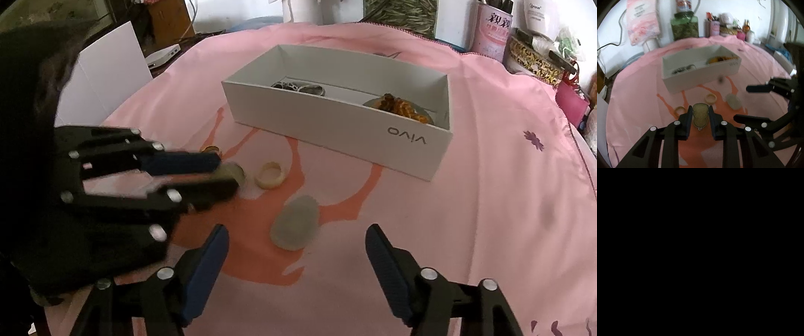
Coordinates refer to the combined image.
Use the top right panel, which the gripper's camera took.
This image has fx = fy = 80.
Q: Estimate how far from the lens the spot at pixel (692, 55) is.
A: The distance from the camera to the spot at pixel (692, 55) is 8.4in.
Q: What's the depth to the bronze oval pendant at (700, 114)?
A: The distance from the camera to the bronze oval pendant at (700, 114) comes out to 4.6in.
Q: Compute the depth of the spot at pixel (657, 115) in camera coordinates.
A: From where the picture was taken, the spot at pixel (657, 115) is about 5.1in away.
Q: Please tell me the depth of the spot at pixel (754, 52) as seen from the camera.
A: The spot at pixel (754, 52) is at a depth of 12.1in.
Q: What is the distance between the camera and the spot at pixel (676, 115)?
A: The z-distance from the camera to the spot at pixel (676, 115) is 5.2in.
Q: Give me the depth of the spot at pixel (714, 108).
A: The range from the camera to the spot at pixel (714, 108) is 5.5in.
